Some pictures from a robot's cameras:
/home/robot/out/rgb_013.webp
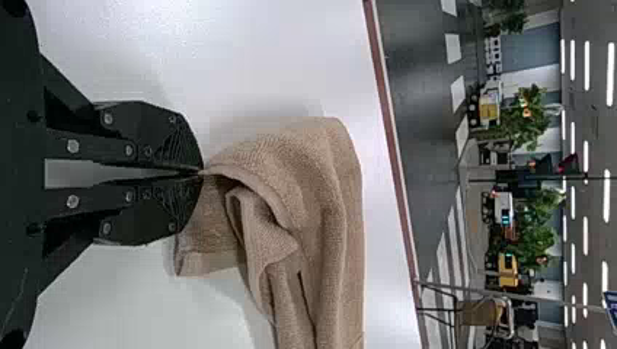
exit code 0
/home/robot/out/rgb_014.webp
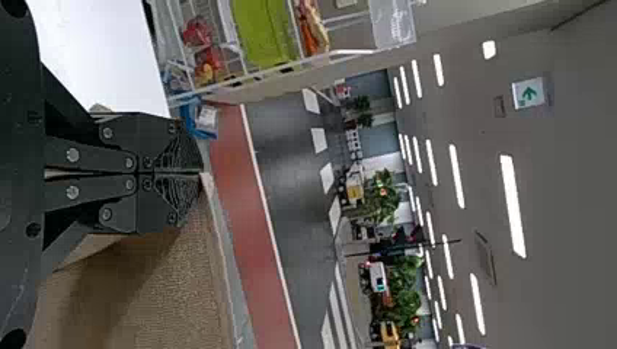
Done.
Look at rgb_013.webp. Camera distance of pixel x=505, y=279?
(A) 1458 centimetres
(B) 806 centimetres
B
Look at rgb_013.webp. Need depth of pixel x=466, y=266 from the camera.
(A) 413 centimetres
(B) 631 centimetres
B
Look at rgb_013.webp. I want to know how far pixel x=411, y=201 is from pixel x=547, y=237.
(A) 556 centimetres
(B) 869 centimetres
B
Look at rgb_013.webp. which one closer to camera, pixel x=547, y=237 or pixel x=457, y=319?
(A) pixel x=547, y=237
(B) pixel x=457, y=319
B
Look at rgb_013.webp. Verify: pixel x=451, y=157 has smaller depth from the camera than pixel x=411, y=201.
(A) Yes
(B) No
B
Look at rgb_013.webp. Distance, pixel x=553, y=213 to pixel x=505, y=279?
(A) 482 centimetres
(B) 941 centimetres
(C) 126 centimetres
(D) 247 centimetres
A
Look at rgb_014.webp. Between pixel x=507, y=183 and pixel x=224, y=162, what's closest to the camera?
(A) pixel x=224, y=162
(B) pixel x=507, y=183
A
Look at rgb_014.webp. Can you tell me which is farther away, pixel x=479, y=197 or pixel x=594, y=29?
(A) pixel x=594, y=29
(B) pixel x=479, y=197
B
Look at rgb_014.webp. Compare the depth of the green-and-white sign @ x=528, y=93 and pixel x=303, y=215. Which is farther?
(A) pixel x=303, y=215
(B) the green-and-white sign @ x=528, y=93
A
